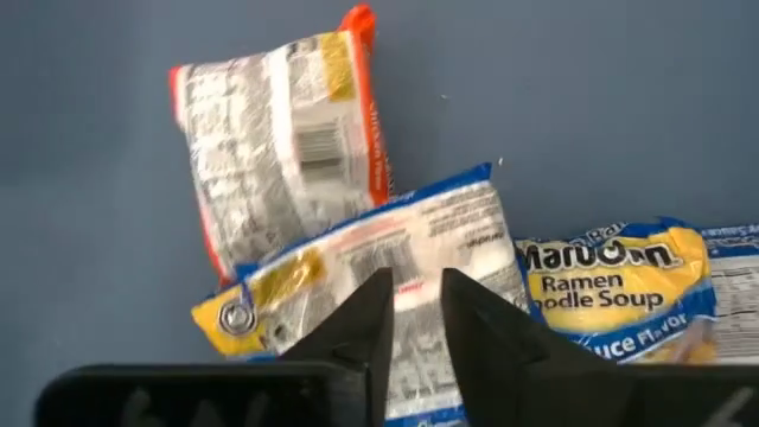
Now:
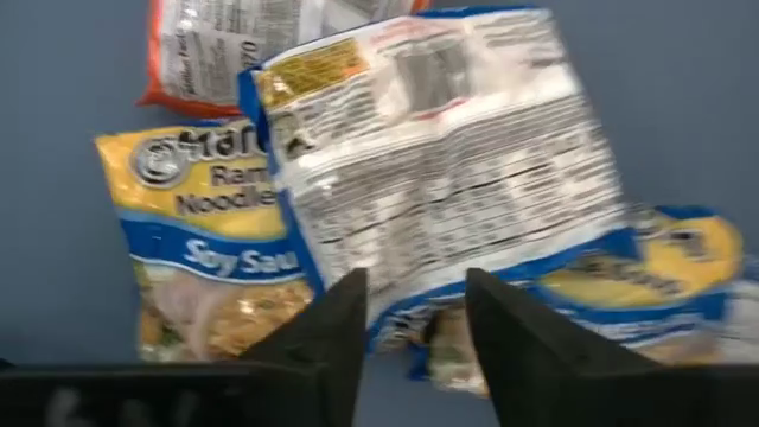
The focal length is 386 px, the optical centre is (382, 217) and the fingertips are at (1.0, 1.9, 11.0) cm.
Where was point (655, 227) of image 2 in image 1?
[625, 251]
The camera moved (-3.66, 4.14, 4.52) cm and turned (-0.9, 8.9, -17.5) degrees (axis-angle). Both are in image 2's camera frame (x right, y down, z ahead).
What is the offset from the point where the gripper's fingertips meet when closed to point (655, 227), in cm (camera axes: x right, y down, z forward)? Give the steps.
Match in image 1: (625, 251)
Lens distortion: small
With the camera's turn undone = (625, 251) rotated by (0.9, -8.9, 17.5) degrees = (530, 300)
Shift in x = 530 - 655 = -125 px
Pixels from centre = 530 - 382 = 148 px
Depth = (focal length × move right - pixels from centre × move ahead) / shift = (386 × (-3.66) - 148 × 4.52) / (-125) = (-1412.76 - 668.96) / (-125) = -2081.72 / (-125) = 16.7 cm
Right of the camera ≈ 12.0 cm
Down from the camera ≈ 0.4 cm
From the fingertips = (right, down, depth) - fingertips = (12.0, 0.4, 16.7) - (1.0, 1.9, 11.0) = (11.0, -1.5, 5.7) cm
Between the fingers? no
